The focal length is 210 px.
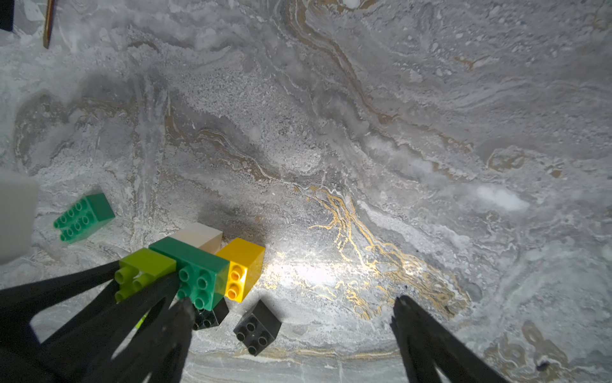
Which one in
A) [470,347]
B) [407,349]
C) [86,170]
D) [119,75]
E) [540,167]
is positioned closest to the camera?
[407,349]

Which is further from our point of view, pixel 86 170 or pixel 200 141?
pixel 86 170

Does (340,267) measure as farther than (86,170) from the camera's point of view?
No

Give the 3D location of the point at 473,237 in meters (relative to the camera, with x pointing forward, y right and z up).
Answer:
(0.164, 0.136, -0.036)

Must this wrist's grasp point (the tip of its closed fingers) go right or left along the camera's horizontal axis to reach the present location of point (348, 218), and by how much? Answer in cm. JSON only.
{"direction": "right", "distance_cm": 4.4}

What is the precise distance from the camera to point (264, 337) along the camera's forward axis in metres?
0.20

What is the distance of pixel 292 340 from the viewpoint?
0.22 meters

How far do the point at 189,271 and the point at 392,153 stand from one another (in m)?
0.18

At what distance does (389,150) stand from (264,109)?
0.11 metres

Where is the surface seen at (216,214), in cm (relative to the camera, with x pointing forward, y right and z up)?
(22.0, -8.2, -2.6)

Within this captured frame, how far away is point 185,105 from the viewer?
212 mm

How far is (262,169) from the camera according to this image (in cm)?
20.0

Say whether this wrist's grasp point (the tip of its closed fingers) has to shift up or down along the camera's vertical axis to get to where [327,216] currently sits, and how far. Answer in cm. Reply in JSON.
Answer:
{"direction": "up", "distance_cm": 2.6}

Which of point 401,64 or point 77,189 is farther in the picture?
point 77,189

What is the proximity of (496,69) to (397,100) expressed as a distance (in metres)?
0.06

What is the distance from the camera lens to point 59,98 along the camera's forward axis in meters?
0.25

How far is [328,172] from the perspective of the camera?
0.19 metres

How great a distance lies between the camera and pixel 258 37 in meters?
0.18

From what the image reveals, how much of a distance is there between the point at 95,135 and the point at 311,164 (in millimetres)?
254

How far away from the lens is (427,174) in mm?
166

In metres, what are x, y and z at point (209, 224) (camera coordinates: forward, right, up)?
(0.224, -0.091, -0.037)

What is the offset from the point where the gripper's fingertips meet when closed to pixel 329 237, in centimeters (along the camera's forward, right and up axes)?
(9.8, 2.8, 0.8)

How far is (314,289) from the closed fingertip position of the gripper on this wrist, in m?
0.12

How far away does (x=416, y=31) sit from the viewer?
6.11 inches

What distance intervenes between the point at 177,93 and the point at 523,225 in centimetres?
31.0

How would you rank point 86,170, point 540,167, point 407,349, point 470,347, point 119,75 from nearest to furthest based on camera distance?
point 407,349 → point 540,167 → point 470,347 → point 119,75 → point 86,170

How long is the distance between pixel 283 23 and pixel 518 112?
184mm
